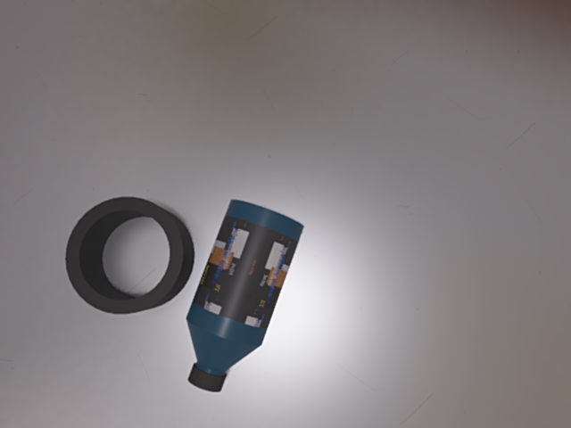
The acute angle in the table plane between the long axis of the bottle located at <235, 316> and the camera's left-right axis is 70°.
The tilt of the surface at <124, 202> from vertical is 90°.
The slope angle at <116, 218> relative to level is 90°.
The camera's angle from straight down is 8°.
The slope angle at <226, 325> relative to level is 5°.
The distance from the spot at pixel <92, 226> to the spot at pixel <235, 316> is 15 centimeters.
